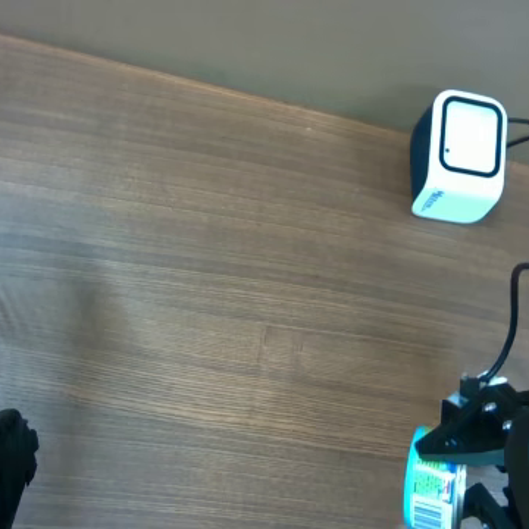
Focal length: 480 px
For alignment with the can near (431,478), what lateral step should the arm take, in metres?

0.109 right

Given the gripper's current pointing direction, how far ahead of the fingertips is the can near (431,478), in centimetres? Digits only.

15.4

